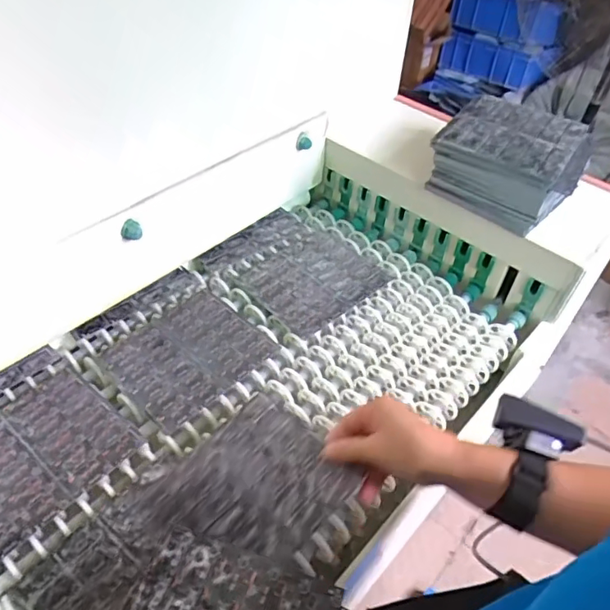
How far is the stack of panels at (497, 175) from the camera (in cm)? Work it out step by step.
Endpoints: (443, 126), (573, 192)
Actual size ≈ 20.4 cm
Size in the image = √((573 − 443)² + (192 − 126)²) = 146 px
Focal length ≈ 530 px
Depth = focal length × actual size ÷ size in the image = 530 × 20.4 ÷ 146 = 74.1 cm
